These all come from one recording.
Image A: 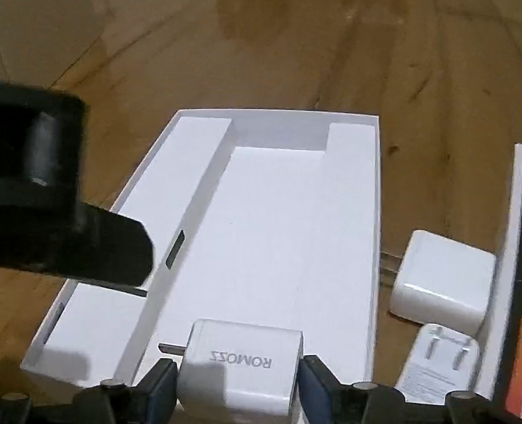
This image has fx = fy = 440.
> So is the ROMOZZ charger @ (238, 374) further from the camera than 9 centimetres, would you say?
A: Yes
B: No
A
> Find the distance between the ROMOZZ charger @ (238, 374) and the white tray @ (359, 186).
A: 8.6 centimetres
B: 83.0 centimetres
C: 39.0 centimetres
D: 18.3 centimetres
D
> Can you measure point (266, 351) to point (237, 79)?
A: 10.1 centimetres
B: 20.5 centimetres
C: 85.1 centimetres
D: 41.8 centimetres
D
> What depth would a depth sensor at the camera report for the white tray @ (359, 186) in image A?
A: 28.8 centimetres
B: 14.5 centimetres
A
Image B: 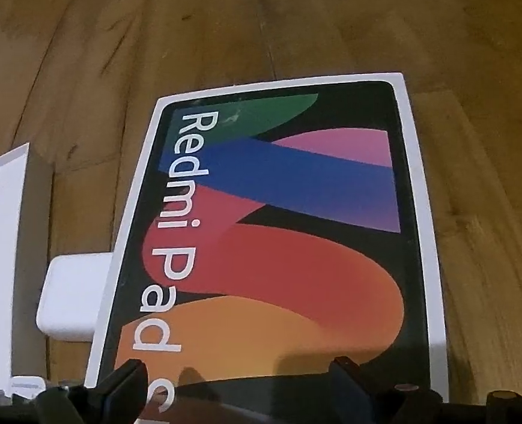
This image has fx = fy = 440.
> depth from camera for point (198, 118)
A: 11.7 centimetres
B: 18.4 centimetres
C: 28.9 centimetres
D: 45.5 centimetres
C
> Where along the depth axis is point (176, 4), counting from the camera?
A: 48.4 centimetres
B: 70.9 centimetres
A
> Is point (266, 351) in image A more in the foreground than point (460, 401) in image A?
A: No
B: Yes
A
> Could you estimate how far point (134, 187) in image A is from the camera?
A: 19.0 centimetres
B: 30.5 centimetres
B
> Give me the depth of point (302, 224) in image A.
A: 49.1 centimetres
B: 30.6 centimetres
B
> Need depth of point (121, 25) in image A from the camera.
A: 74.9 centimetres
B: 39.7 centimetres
A
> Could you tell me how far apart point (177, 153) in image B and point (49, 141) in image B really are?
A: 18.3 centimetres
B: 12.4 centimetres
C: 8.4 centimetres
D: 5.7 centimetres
A
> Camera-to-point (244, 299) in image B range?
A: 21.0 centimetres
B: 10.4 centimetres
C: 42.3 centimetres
A
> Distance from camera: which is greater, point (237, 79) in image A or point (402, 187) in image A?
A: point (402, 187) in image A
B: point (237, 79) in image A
B
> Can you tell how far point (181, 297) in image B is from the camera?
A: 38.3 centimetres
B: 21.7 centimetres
B
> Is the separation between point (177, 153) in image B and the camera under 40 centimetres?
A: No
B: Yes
B
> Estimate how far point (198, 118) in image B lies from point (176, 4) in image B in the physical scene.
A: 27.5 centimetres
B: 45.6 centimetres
A
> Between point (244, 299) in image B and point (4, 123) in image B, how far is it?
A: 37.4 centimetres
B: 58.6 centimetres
A
